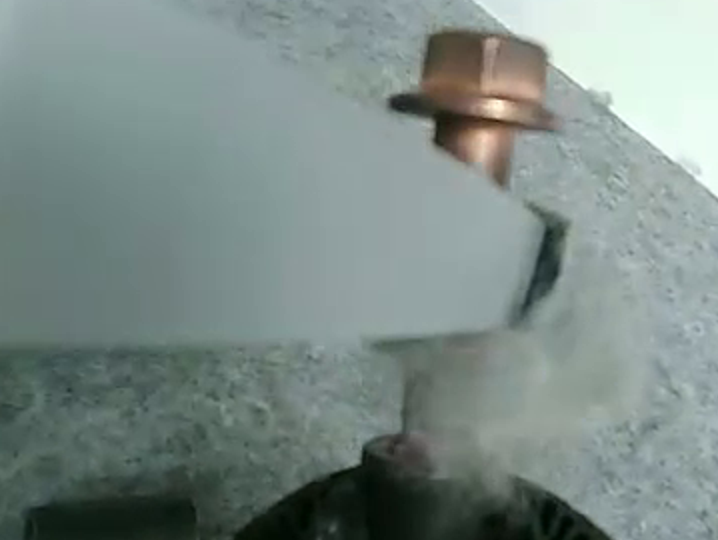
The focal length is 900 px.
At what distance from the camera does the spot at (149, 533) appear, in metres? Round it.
Roughly 0.21 m.
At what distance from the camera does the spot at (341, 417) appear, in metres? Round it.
0.26 m, roughly.
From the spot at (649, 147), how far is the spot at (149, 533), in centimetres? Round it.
Estimated: 36 cm.
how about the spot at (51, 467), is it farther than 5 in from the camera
Yep.
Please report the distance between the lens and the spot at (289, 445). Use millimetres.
The depth is 249 mm.
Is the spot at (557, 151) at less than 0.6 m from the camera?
Yep.
